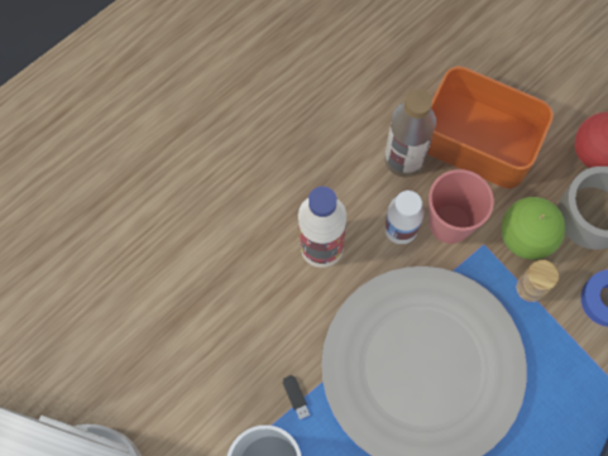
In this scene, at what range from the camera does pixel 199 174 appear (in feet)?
3.314

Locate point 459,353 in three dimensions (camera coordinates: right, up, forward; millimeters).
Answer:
(184, -148, 923)

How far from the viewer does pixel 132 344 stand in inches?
37.02

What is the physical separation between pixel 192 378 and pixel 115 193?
9.94 inches

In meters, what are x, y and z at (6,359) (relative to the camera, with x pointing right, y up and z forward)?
(-0.341, -0.152, 0.938)

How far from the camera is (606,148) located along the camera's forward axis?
0.944 meters

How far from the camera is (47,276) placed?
0.970 metres

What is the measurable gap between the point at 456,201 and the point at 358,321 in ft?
0.644

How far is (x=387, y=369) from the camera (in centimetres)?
91.8

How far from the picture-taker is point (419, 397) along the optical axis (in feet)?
2.976

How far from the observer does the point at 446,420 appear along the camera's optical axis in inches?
35.34

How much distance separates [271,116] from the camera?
1036 mm
